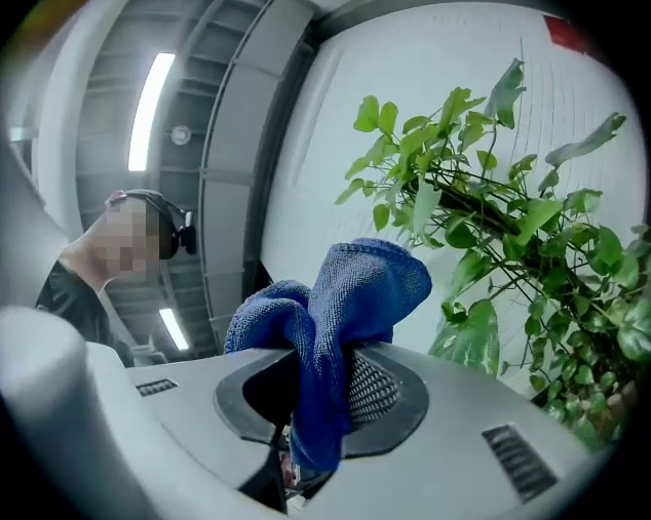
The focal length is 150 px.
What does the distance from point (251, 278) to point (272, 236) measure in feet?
3.525

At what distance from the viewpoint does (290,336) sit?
0.084 meters

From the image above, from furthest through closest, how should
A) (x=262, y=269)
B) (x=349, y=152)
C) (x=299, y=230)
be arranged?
(x=262, y=269)
(x=299, y=230)
(x=349, y=152)

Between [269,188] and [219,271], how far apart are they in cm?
159.3

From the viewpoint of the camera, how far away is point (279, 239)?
2419mm

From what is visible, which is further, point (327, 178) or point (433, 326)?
point (327, 178)

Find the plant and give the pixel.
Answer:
(509,233)

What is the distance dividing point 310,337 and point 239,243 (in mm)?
2525

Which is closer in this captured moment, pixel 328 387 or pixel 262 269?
pixel 328 387

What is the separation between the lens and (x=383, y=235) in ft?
3.558

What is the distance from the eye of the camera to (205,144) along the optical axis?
1.280 m

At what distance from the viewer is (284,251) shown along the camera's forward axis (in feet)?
7.608

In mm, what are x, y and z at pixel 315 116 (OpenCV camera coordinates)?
(-113, -1707, 1461)

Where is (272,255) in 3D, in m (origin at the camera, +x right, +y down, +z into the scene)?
(-0.955, -0.074, 2.736)

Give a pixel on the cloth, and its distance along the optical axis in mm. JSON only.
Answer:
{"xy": [351, 294], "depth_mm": 88}

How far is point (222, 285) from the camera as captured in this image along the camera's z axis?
8.055 ft

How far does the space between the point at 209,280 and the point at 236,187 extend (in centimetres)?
159.4

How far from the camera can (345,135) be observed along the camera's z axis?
1.232 m

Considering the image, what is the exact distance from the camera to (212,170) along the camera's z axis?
1.453 meters
